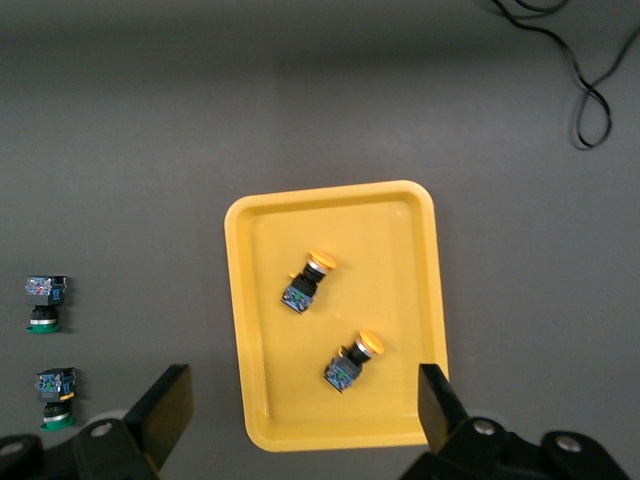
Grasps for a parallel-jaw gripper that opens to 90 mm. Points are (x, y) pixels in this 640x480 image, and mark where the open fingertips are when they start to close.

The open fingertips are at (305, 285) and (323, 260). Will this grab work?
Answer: No

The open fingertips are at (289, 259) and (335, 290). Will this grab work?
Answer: Yes

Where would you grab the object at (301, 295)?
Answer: [[293, 268], [326, 290]]

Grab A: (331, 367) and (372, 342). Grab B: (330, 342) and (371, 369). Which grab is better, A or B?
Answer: B

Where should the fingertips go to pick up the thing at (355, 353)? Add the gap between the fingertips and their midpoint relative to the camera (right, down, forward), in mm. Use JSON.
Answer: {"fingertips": [[335, 340], [368, 370]], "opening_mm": 60, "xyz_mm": [38, 151, 512]}

